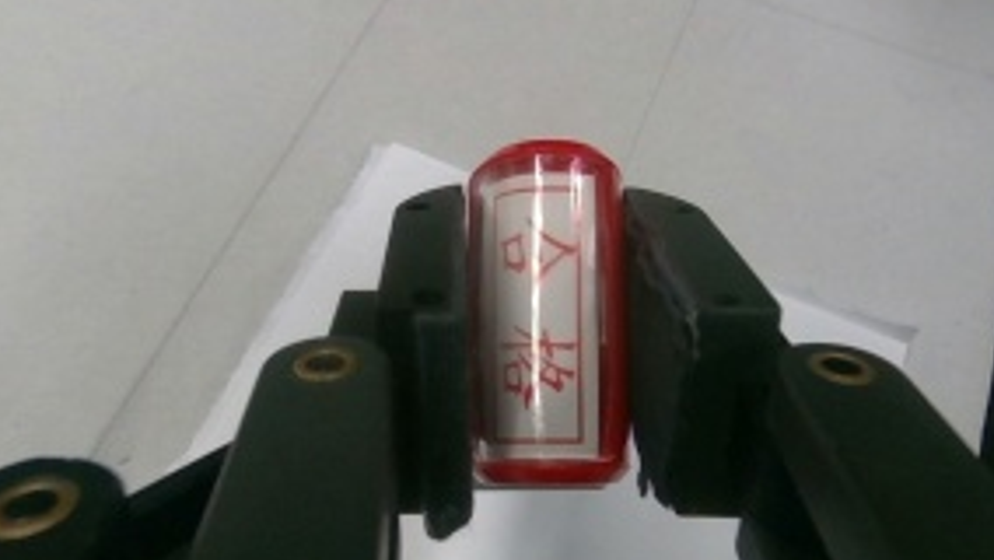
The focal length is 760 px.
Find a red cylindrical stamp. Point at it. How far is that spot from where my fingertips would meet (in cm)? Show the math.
Where the fingertips would meet: at (523, 292), depth ≈ 10.8 cm
Red cylindrical stamp: at (544, 187), depth ≈ 10.6 cm
Forward = object depth - fingertip depth = 10.6 - 10.8 = -0.2 cm
Right of the fingertips ≈ 0.3 cm
Down from the fingertips ≈ -1.5 cm
Total distance = √(forward² + right² + down²) = √((-0.2)² + 0.3² + (-1.5)²) = 1.5 cm
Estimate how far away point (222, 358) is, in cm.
19.4
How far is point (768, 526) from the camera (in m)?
0.081
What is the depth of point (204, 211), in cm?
21.1
